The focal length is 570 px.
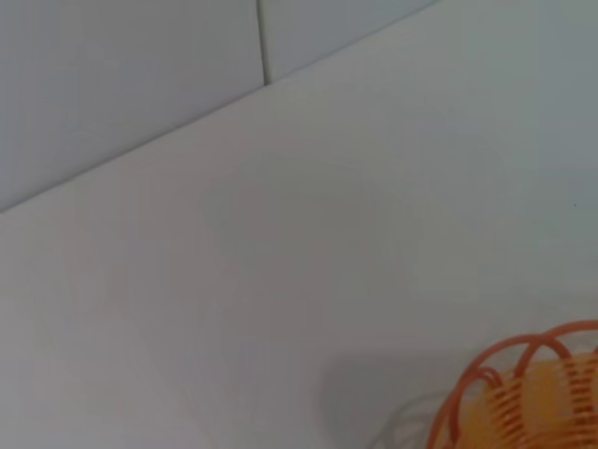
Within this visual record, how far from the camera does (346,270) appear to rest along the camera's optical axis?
0.953ft

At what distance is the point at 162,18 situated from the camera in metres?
0.320

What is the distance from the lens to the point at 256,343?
0.870 ft

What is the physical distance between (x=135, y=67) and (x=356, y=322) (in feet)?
0.625

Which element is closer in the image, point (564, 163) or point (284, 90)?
point (564, 163)

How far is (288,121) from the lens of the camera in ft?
1.230

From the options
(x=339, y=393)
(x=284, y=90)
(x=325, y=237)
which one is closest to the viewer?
(x=339, y=393)

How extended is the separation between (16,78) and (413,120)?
0.231m

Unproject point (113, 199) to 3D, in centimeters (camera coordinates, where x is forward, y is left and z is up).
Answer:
(33.5, 10.5, 1.6)

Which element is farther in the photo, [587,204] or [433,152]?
[433,152]

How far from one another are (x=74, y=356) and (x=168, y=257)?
0.220 feet

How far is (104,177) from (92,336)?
11.2cm

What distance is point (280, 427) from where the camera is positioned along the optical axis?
23.9 centimetres

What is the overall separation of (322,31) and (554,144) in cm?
17.2

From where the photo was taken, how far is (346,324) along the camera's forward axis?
0.270 m

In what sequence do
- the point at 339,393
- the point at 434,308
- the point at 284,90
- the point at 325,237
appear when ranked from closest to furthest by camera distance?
the point at 339,393 < the point at 434,308 < the point at 325,237 < the point at 284,90

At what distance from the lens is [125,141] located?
1.160 ft

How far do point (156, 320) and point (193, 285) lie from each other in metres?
0.025

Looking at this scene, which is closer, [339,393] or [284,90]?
[339,393]

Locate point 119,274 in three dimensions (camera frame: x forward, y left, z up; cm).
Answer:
(29.8, 9.0, -2.5)

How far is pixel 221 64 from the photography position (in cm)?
36.4

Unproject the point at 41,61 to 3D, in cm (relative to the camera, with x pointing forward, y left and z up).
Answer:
(29.3, 12.8, 8.5)

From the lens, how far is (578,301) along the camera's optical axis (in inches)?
10.64
